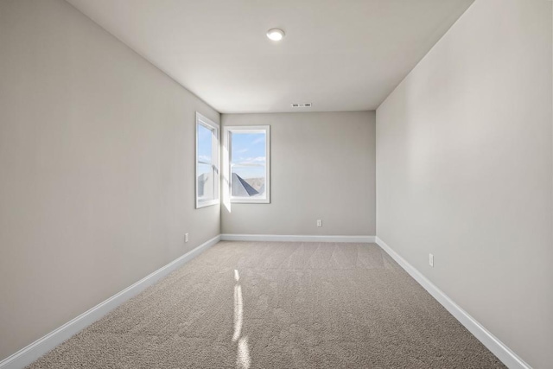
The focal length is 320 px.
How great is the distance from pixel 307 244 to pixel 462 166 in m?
3.45

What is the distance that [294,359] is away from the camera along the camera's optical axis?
6.37 feet

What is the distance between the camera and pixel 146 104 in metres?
3.29

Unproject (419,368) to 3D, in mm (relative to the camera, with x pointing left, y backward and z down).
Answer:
(-838, -1847, 1078)

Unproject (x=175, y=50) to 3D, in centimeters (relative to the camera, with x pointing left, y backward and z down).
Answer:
(97, -304, -129)

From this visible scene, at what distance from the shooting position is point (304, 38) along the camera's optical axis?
109 inches

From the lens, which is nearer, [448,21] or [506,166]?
[506,166]

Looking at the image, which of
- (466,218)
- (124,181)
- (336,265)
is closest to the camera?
(466,218)

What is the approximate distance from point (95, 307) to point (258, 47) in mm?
2637

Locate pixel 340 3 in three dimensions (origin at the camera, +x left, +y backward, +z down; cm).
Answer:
(-45, -224, -129)

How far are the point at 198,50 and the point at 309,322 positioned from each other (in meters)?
2.64

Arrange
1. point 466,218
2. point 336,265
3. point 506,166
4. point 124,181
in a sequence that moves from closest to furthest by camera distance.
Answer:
1. point 506,166
2. point 466,218
3. point 124,181
4. point 336,265

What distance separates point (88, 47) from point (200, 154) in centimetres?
266

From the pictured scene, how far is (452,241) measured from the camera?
259 cm

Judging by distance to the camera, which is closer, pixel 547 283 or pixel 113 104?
pixel 547 283

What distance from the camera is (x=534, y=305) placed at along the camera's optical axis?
5.44 ft

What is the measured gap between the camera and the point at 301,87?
13.9 ft

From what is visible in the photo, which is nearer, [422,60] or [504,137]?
[504,137]

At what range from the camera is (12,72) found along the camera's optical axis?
183cm

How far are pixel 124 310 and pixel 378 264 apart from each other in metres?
3.07

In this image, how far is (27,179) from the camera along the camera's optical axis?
1923 millimetres

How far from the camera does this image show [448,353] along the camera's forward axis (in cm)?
200

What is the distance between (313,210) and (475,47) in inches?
154
